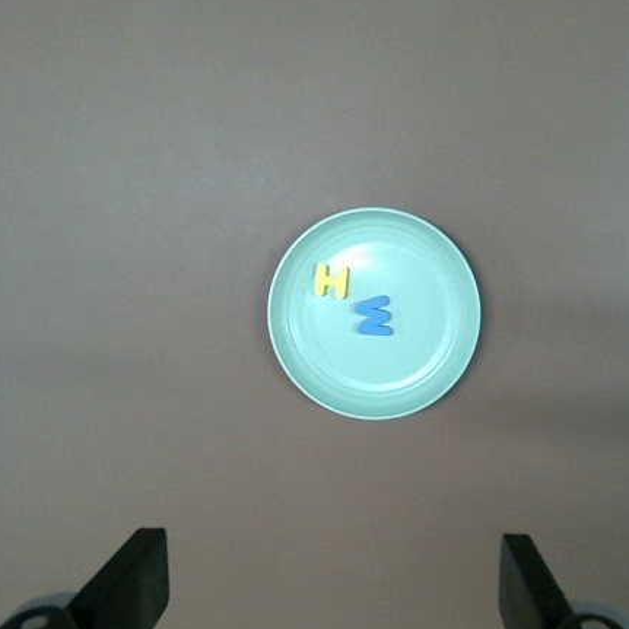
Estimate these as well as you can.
> Could you tell me the width of the mint green plate near (x=374, y=349)?
199 mm
